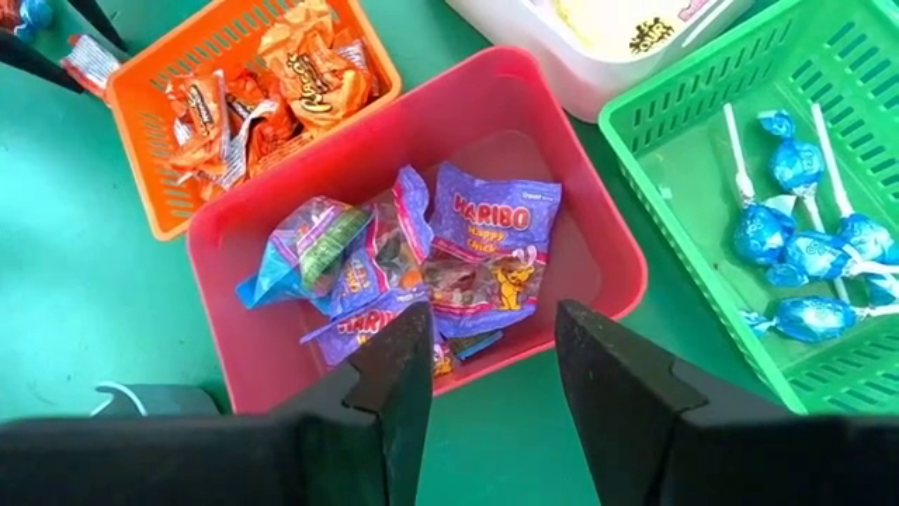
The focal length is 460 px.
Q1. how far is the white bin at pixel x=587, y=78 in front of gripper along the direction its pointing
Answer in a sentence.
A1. Only counting the approach direction, the white bin at pixel x=587, y=78 is forward of the fingertip plane by 107 mm.

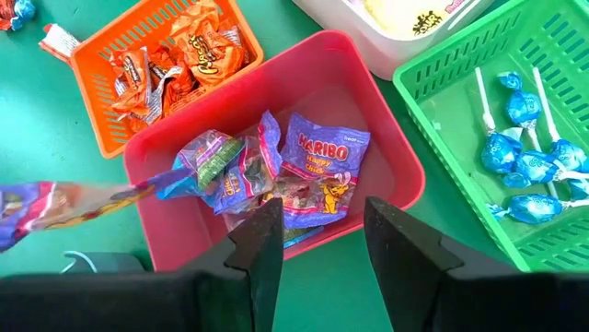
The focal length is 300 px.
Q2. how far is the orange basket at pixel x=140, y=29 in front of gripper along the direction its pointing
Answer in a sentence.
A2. Only counting the approach direction, the orange basket at pixel x=140, y=29 is forward of the fingertip plane by 197 mm.

